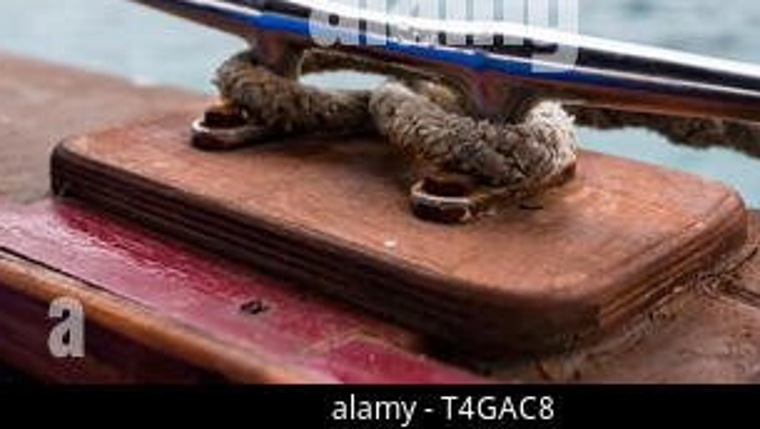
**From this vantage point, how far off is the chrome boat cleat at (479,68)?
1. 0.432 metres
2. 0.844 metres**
1

